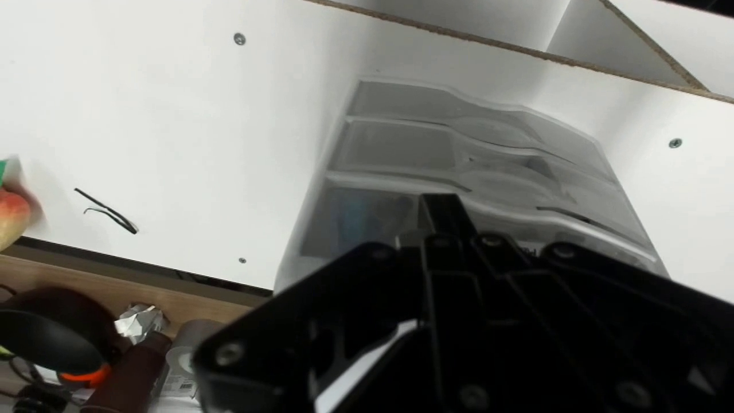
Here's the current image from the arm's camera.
The depth gap between the point at (621, 84) and the farther point at (709, 233) is 54 millimetres.
In terms of distance to the camera, between the point at (166, 124) and the point at (143, 381) the larger belongs to the point at (143, 381).
Given the point at (51, 27) and the point at (57, 321), the farther one from the lens is the point at (57, 321).
From the viewpoint of this photo, the point at (246, 170) is 316 millimetres away.
The real-world distance between the point at (51, 27) and the point at (621, 84) is approximately 351 millimetres.
A string stretched from the point at (709, 233) to the point at (143, 381) would measure 648 millimetres.
